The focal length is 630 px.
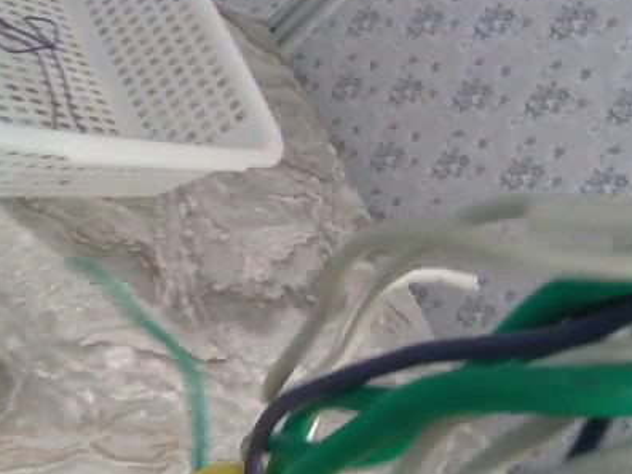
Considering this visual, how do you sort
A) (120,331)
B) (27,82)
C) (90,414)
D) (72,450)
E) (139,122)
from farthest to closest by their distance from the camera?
(139,122), (27,82), (120,331), (90,414), (72,450)

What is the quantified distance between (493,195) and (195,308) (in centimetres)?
45.4

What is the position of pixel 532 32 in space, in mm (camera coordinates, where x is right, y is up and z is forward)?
(245, 233, 756)

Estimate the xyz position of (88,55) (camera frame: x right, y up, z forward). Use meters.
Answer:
(-0.186, 0.149, 0.503)

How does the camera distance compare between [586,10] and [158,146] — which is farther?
[586,10]

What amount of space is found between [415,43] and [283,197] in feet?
1.05

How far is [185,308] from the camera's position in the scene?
1.454 feet

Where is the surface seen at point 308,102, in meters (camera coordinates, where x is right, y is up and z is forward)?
(-0.011, 0.174, 0.830)

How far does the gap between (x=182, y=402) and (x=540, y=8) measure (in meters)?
0.61

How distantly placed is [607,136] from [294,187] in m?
0.34

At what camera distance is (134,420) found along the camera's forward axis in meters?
0.36

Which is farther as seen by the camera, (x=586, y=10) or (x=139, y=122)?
(x=586, y=10)

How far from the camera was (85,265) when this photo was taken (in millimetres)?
392

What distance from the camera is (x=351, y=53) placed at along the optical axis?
0.87m

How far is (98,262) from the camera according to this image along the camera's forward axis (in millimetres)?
402

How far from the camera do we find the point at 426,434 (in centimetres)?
6.5

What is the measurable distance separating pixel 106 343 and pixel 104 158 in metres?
0.13

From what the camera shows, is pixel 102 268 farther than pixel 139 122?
No

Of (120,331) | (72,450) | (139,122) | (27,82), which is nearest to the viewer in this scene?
(72,450)

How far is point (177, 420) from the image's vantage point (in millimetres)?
384

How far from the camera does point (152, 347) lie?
0.40 metres

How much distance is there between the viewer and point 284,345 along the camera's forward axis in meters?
0.51

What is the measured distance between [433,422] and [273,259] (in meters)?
0.51
